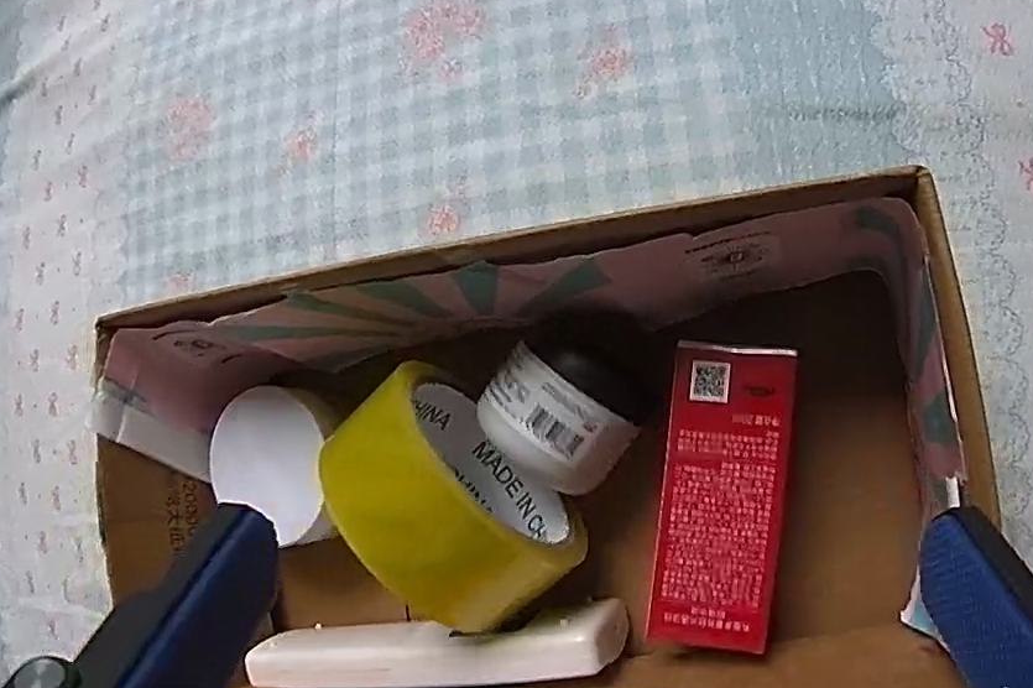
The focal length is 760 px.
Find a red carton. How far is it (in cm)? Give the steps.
Location: (725, 505)
Edge pixels: (659, 490), (786, 504)
Span in the image = √((786 - 659)² + (504 - 490)²) = 128 px
True span ≈ 4.1 cm
Depth = focal length × true span / span in the image = 760 × 4.1 / 128 = 24.3 cm
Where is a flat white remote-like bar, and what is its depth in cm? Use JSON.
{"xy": [441, 660], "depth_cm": 23.9}
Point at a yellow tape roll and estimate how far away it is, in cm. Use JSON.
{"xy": [434, 505], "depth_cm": 21.9}
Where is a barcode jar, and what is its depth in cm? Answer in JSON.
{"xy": [558, 425], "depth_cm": 23.6}
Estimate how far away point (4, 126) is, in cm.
41.9
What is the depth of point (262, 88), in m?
0.349
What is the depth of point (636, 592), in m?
0.262
